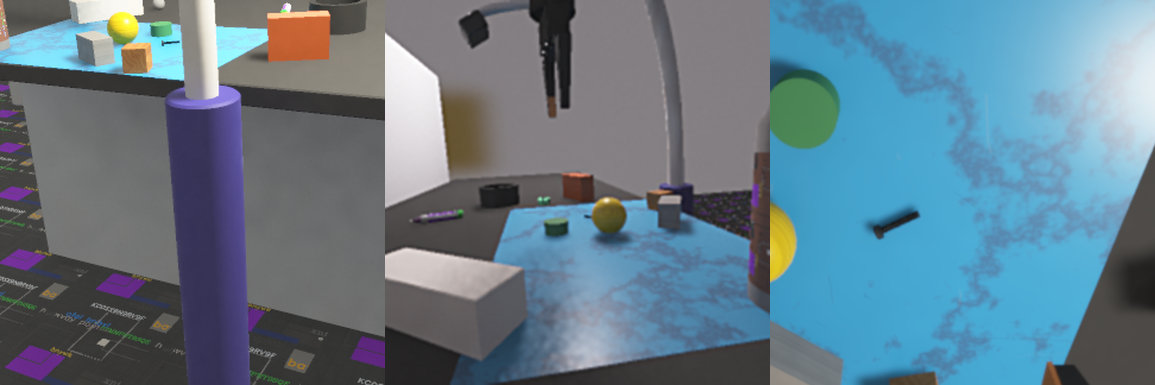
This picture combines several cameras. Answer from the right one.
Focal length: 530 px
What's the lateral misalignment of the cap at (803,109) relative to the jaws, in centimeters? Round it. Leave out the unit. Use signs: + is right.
-4
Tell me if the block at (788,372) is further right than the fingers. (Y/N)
N
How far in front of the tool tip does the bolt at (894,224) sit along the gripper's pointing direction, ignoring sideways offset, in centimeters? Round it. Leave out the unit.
18
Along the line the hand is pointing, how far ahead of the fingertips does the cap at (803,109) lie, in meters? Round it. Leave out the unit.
0.17
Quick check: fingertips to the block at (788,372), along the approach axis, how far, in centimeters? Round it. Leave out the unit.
15
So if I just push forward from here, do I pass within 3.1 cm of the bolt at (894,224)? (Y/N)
N
